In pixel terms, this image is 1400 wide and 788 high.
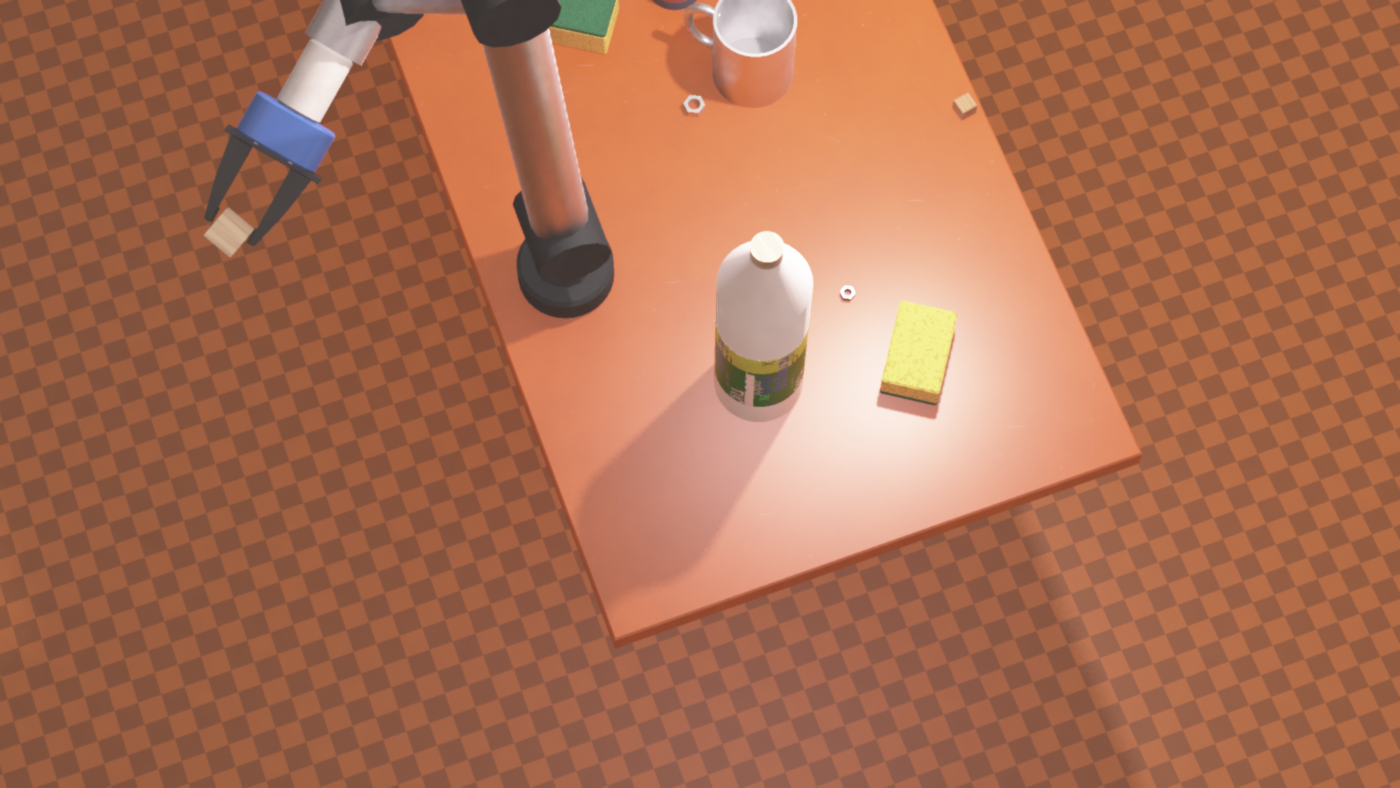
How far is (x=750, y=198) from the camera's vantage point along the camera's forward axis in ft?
9.198

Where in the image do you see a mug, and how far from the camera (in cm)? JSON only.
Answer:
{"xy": [749, 48], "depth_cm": 286.5}

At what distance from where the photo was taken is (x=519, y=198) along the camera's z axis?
8.717ft

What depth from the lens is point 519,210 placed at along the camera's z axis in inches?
104.68

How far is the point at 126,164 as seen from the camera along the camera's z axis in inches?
146.12

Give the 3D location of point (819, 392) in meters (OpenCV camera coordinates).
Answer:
(0.118, -0.001, 2.724)

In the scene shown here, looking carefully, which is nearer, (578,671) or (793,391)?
(793,391)

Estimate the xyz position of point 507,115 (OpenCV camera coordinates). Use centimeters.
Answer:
(-16.7, -24.2, 239.6)

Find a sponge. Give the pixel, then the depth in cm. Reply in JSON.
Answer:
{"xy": [918, 353], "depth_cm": 270.3}

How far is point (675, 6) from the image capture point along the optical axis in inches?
113.32

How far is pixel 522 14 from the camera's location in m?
2.197

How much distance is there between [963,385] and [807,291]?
0.291 metres

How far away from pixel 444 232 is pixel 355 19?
4.229 ft

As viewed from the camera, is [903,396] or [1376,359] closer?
[903,396]

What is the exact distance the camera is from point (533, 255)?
2649 millimetres

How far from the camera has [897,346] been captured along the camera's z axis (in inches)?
106.54

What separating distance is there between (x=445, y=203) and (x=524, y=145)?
1.268 m
